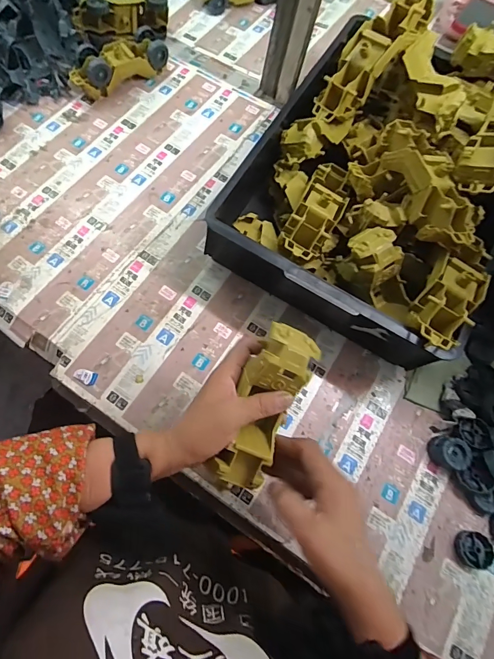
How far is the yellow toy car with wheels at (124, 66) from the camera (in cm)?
67.0
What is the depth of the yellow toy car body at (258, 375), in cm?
37.3
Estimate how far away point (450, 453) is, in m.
0.457
